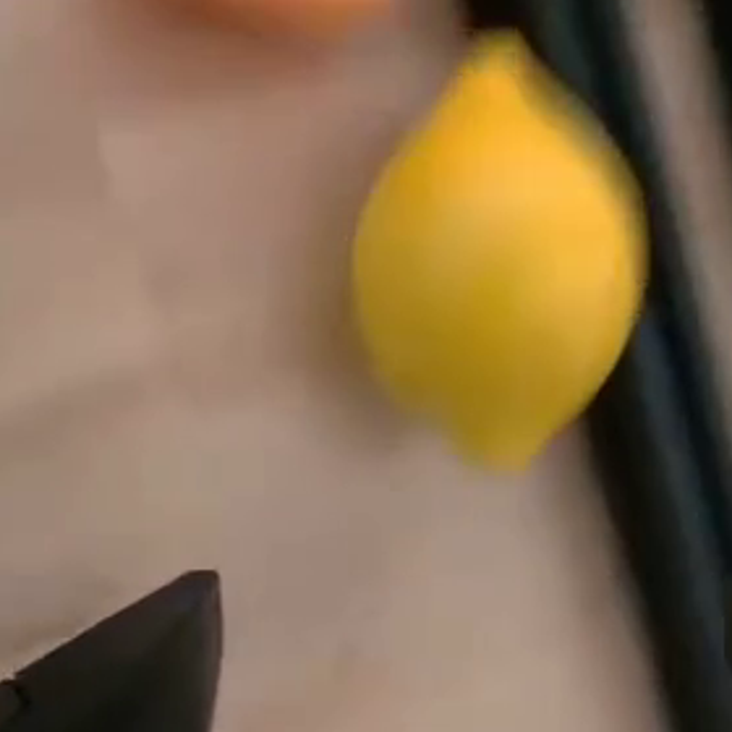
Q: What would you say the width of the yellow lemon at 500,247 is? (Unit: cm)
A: 4.4
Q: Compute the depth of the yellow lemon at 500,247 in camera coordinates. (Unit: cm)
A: 11.9
